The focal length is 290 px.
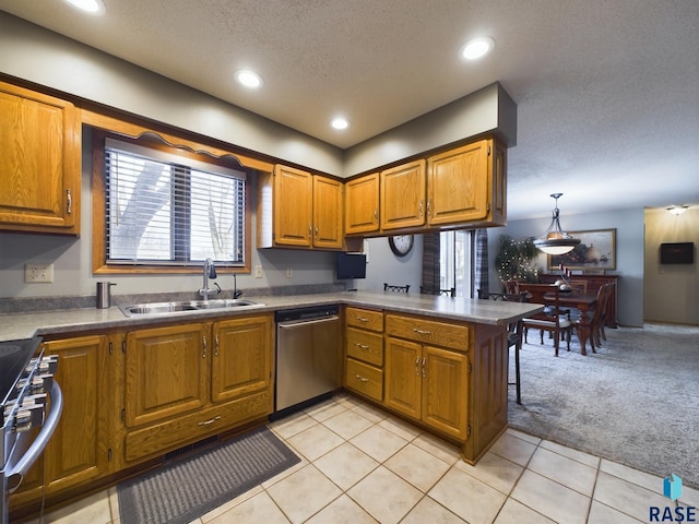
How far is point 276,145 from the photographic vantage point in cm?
265

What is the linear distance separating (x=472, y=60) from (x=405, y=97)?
542mm

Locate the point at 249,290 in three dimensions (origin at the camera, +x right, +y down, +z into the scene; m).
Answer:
(-0.94, 0.27, 2.72)

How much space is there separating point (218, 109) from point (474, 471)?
10.2 ft

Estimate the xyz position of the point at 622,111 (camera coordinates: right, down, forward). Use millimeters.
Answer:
(2291, -1263, 2416)

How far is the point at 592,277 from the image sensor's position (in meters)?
5.96

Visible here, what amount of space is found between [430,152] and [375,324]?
1541 millimetres

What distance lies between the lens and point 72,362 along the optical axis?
56.1 inches

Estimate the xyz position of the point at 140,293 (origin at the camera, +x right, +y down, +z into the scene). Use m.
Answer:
(-1.55, 0.23, 2.12)

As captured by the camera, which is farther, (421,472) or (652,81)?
(652,81)

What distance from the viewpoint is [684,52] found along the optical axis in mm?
1751

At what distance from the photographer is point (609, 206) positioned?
582 centimetres

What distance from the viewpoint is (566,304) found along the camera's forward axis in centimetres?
413

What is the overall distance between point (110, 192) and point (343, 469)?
2.42m

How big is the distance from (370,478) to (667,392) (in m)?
3.16

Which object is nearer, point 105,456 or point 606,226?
point 105,456

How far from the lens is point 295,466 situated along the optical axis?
1737 millimetres

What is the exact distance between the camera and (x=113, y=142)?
203cm

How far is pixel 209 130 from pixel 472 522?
2.94m

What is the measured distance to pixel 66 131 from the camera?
1671 millimetres

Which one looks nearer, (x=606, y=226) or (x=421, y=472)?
(x=421, y=472)

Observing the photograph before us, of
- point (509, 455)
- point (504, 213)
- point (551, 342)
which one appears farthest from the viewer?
point (551, 342)

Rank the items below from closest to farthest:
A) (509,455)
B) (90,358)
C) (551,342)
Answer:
(90,358), (509,455), (551,342)
